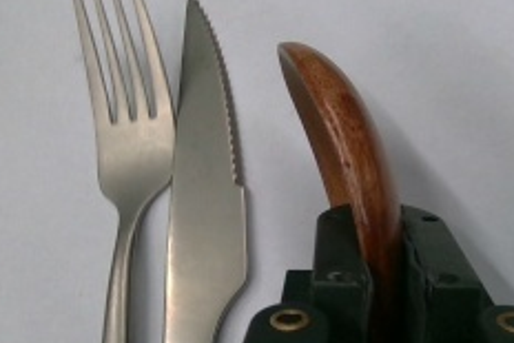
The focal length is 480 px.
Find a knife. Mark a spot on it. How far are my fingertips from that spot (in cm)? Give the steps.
Where the fingertips would meet: at (365, 236), depth ≈ 11.2 cm
Knife: at (204, 279), depth ≈ 12.0 cm
Ahead = object depth - fingertip depth = 12.0 - 11.2 = 0.8 cm
Right of the fingertips ≈ -3.9 cm
Down from the fingertips ≈ 1.1 cm
Total distance = √(ahead² + right² + down²) = √(0.8² + (-3.9)² + 1.1²) = 4.1 cm
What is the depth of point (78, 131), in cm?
14.1
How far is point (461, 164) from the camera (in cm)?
12.5
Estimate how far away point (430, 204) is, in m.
0.122
